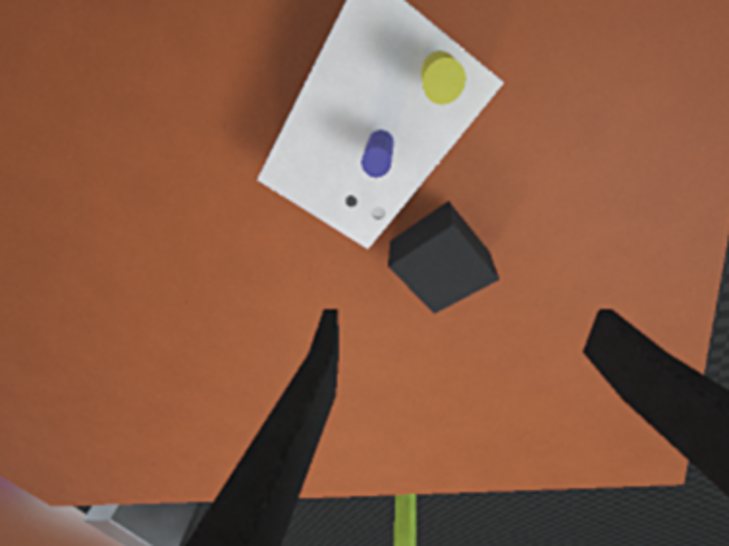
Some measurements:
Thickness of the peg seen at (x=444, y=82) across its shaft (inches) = 1
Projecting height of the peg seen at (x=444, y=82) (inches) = 2
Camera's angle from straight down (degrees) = 36
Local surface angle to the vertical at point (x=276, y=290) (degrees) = 90
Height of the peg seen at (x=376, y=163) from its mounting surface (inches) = 2
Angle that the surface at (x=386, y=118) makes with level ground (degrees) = 1
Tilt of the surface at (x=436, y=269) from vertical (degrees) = 90
